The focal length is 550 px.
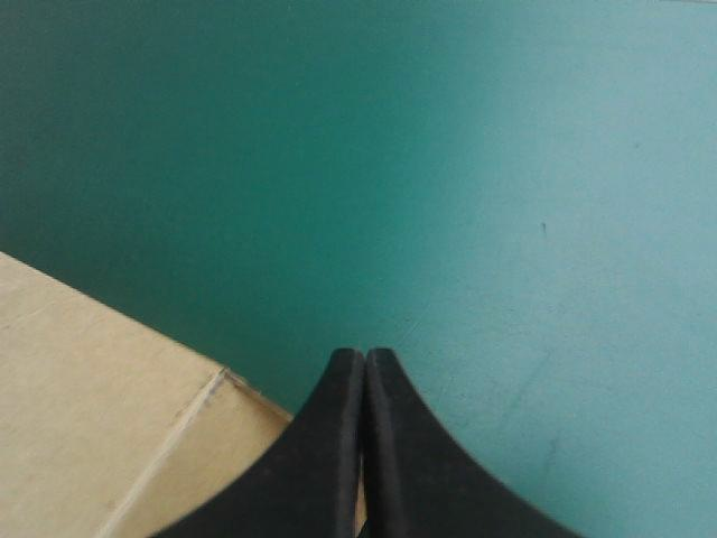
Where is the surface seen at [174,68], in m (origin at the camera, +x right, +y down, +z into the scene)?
(-0.184, -0.175, 0.561)

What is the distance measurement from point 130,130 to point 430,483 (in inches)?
21.55

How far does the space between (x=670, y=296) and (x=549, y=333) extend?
76 mm

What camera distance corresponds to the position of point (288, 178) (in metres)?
0.470

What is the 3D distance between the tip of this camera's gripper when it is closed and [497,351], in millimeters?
263

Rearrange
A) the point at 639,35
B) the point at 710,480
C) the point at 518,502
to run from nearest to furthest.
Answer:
the point at 518,502 < the point at 710,480 < the point at 639,35

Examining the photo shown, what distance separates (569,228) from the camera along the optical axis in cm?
38.3

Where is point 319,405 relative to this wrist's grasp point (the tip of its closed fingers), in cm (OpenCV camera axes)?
(-0.8, -0.5, -3.0)

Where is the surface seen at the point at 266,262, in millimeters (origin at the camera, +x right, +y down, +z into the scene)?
(-74, 16, 445)

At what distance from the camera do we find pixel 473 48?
46.4 cm

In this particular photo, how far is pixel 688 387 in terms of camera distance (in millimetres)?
327

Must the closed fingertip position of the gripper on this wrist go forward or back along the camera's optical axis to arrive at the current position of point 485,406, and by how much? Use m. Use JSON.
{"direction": "forward", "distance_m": 0.234}

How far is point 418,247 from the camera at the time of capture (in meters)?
0.411

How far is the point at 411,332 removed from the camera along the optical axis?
0.388 m

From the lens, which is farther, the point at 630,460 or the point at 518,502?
the point at 630,460

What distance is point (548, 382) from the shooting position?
35.0cm

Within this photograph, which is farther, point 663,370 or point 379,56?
point 379,56

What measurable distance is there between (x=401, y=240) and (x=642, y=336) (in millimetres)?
171

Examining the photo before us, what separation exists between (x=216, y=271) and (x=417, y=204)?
17.3 cm

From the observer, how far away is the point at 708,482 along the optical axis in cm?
30.7

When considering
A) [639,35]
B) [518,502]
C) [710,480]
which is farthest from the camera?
[639,35]

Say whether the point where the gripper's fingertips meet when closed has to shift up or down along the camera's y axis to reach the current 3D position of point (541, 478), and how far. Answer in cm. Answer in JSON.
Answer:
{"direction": "down", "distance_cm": 10.8}

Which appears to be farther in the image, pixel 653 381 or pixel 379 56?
pixel 379 56

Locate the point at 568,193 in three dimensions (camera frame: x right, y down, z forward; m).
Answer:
(0.149, -0.035, 0.393)

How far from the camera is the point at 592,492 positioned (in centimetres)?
32.3

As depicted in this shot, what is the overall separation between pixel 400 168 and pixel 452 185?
0.045m

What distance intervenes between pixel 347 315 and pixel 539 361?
13.6cm
